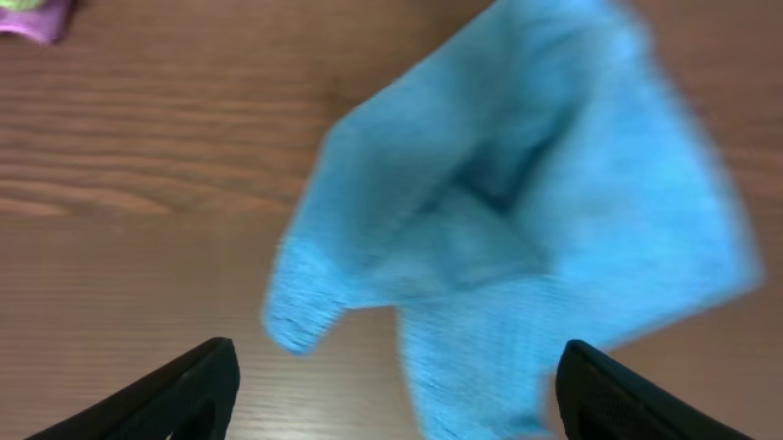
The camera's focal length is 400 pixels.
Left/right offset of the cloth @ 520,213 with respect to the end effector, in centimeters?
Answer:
6.9 centimetres to the right
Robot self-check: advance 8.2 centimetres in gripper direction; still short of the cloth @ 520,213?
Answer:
Yes
